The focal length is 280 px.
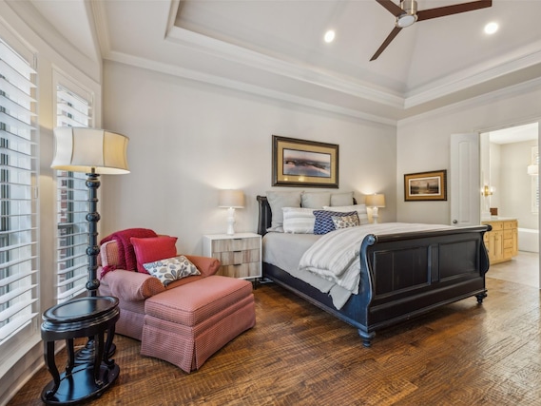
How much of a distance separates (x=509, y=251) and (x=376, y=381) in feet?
18.4

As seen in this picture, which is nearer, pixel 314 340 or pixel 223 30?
pixel 314 340

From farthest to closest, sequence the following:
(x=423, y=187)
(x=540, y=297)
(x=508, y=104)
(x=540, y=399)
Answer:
1. (x=423, y=187)
2. (x=508, y=104)
3. (x=540, y=297)
4. (x=540, y=399)

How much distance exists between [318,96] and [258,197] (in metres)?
1.92

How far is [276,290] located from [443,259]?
2030 mm

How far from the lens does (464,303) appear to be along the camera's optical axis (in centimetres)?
308

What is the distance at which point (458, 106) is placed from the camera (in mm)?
4567

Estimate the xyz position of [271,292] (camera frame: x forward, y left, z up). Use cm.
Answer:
(361, -2, -117)

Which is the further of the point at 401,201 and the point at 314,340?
the point at 401,201

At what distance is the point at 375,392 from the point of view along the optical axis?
1.66 metres

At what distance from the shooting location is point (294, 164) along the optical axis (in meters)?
4.45

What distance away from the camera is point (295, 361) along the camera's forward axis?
200 centimetres

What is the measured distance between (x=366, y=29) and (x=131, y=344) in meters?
4.48

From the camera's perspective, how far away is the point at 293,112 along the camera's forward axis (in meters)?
4.47

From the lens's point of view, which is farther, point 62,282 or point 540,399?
point 62,282

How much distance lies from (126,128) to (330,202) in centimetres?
298

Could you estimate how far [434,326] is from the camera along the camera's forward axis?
2.51 m

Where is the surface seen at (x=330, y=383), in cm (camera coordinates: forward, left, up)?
(175, -39, -116)

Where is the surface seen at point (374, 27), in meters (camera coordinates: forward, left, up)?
(3.65, -1.40, 2.37)

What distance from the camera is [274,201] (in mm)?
4029

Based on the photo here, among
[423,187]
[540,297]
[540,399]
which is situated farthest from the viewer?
[423,187]

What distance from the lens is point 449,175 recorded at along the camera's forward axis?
4.69m

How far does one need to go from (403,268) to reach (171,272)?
2.04 m
